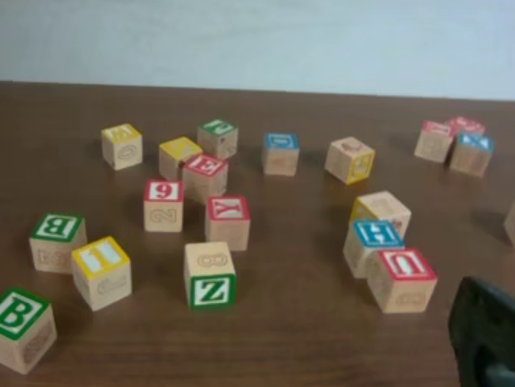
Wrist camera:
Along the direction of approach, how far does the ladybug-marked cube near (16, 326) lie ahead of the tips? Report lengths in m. 0.114 m.
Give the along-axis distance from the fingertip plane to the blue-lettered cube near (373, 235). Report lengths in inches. 7.9 in.
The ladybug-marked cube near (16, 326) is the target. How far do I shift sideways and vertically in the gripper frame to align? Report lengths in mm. 98 mm left, 126 mm down.
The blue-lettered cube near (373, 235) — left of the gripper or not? No.
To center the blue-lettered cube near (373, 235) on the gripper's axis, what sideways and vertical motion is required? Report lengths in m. 0.128 m right, 0.128 m down.
